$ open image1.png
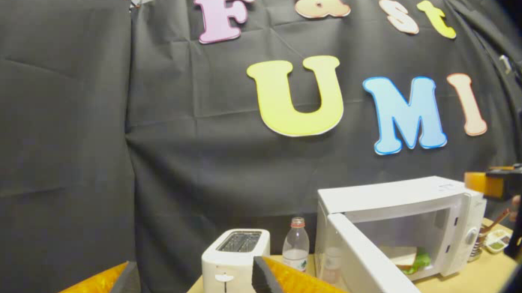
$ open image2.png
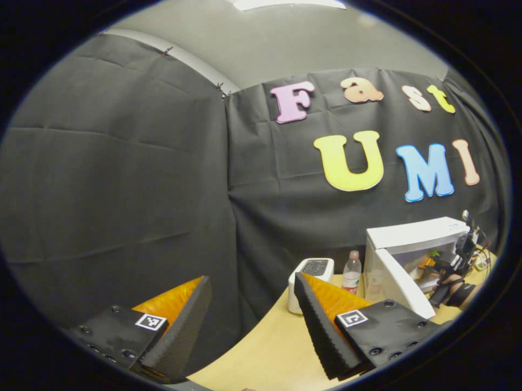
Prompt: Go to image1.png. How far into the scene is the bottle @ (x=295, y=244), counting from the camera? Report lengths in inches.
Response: 21.4

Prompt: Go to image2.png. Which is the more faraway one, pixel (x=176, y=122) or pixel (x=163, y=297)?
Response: pixel (x=176, y=122)

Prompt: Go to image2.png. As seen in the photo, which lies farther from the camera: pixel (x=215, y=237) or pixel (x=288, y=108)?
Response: pixel (x=288, y=108)

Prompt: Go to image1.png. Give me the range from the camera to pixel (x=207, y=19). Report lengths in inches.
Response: 38.3

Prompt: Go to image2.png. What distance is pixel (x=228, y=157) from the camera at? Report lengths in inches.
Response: 41.1

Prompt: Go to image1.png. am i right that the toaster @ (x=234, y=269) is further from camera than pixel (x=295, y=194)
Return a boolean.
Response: False

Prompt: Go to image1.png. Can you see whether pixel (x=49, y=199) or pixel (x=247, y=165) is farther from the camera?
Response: pixel (x=247, y=165)

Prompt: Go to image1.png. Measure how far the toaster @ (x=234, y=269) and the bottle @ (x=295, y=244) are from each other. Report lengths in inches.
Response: 6.9

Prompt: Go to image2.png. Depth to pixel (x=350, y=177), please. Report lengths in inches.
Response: 30.2

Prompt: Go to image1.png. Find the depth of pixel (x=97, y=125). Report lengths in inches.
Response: 26.6

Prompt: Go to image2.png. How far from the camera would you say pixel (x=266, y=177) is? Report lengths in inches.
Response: 36.5

